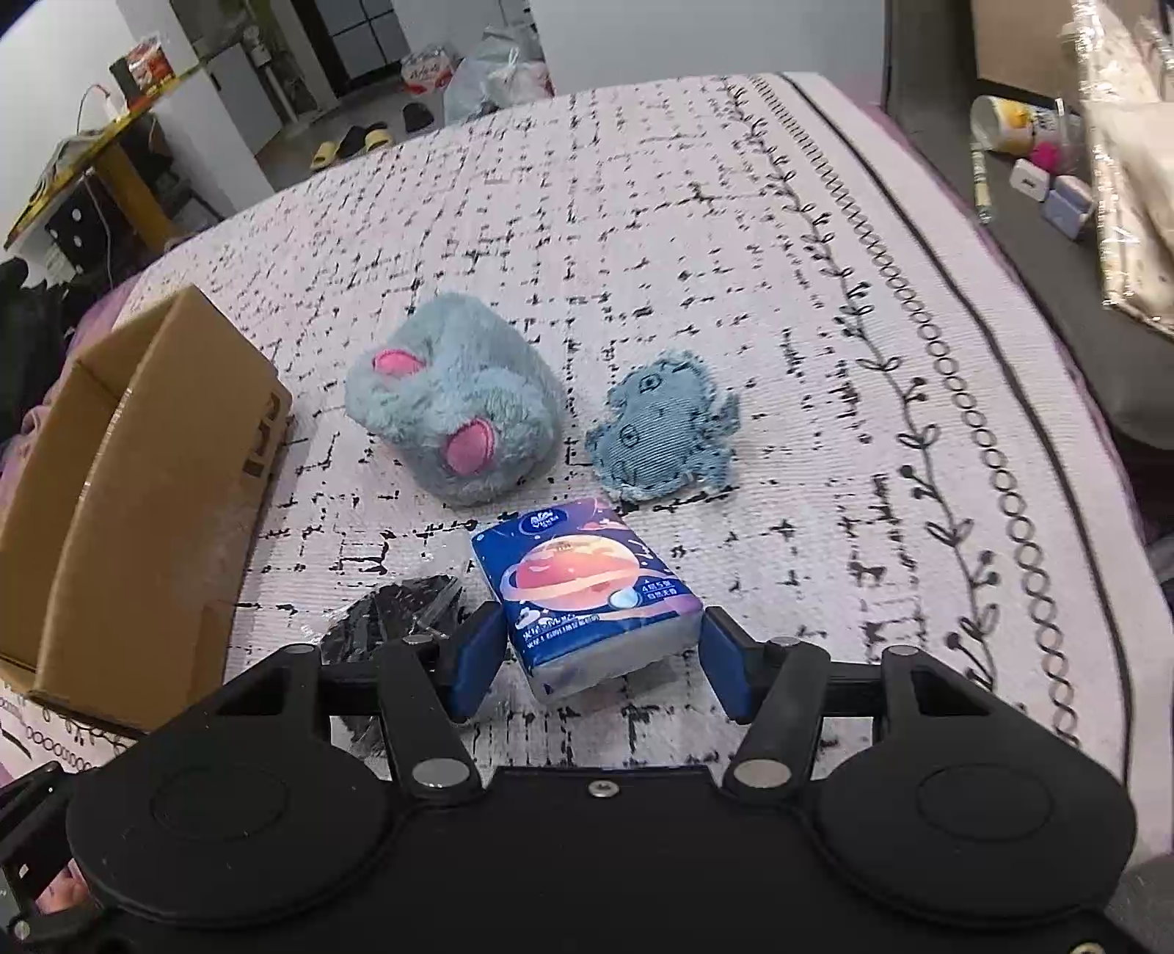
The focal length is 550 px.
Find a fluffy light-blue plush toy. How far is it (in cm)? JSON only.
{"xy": [467, 402], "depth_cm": 18.9}
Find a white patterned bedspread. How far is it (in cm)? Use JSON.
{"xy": [927, 488], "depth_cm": 18.8}
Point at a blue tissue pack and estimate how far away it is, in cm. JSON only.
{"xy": [596, 607], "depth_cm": 13.0}
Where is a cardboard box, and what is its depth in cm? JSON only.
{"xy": [144, 409], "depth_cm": 16.9}
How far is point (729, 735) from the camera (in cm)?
16.6
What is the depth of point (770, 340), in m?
0.249
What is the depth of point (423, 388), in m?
0.195
